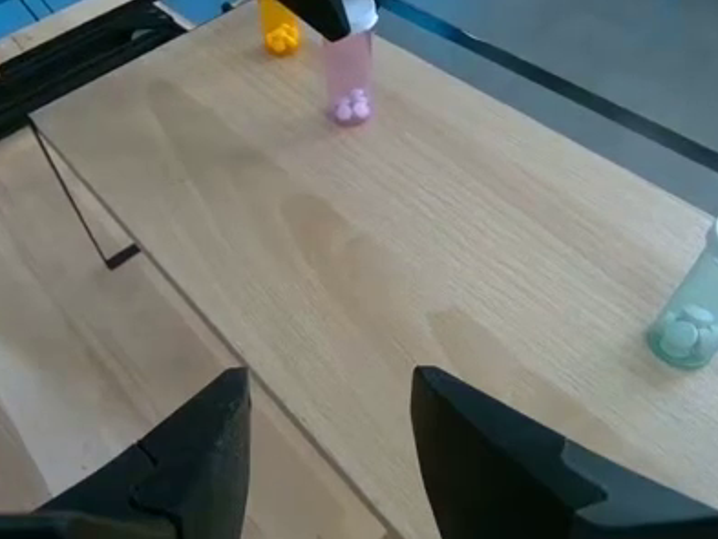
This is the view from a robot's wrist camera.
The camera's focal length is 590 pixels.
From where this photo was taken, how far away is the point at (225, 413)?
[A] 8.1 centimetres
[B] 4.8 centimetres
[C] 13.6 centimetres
A
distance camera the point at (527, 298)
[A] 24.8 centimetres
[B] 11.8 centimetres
A
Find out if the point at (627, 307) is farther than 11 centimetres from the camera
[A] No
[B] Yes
B
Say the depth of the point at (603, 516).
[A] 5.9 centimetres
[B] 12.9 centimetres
A
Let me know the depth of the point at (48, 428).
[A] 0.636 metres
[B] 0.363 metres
B
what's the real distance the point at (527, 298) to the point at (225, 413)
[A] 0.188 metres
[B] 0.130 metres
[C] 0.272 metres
A
